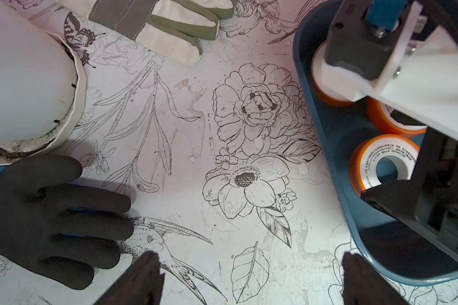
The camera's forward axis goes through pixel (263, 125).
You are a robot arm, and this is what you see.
Input: Locate the orange sealing tape spool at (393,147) in 3D relative to the camera. Output x, y, z in mm, where the axes are x right, y down, z forward.
Output: (142, 23, 254)
Input: If the gripper had to move its fingertip point to the black glove, what x, y, z displacement in mm along the camera axes (x right, y down, z forward) would that be?
Output: (-212, 51, 177)
